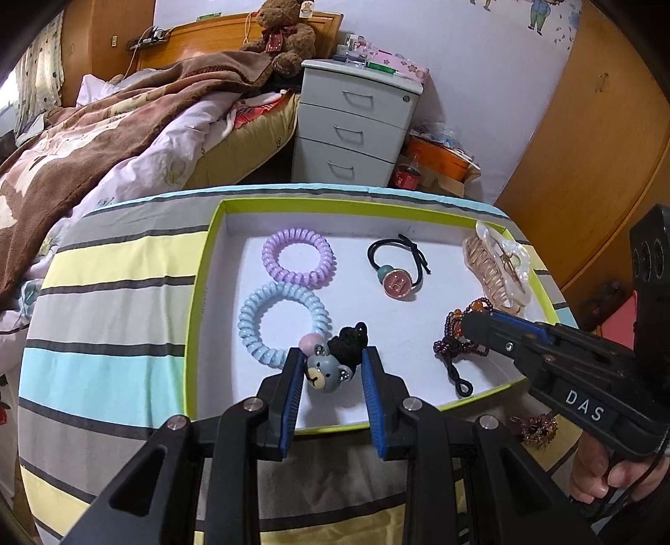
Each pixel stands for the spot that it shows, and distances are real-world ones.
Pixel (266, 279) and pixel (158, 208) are 6 in apart.
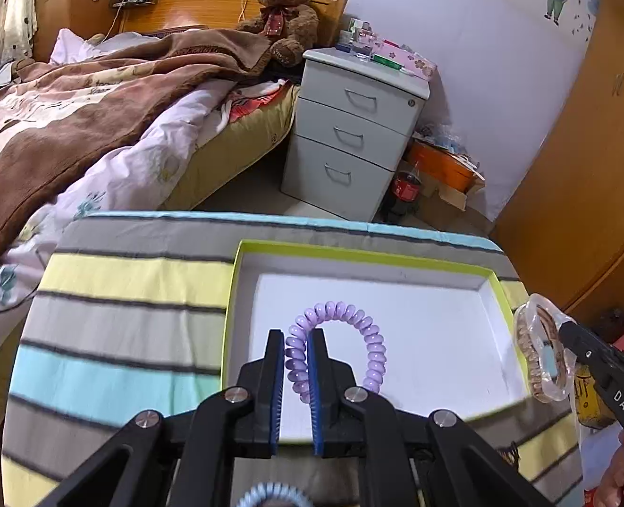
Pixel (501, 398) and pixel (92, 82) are 50 in apart.
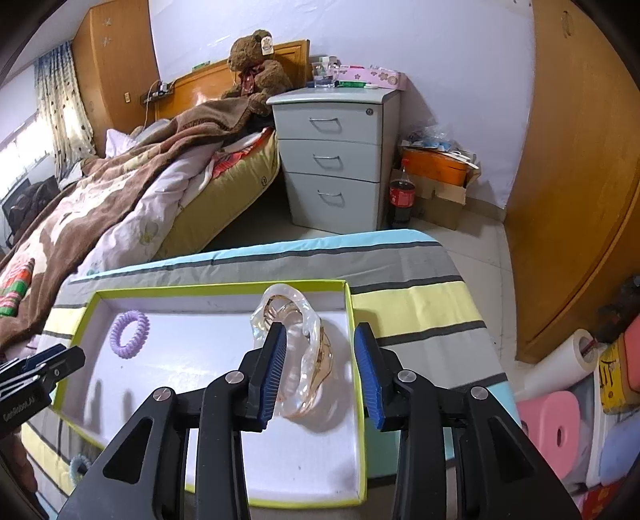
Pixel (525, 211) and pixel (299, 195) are 37 in apart.
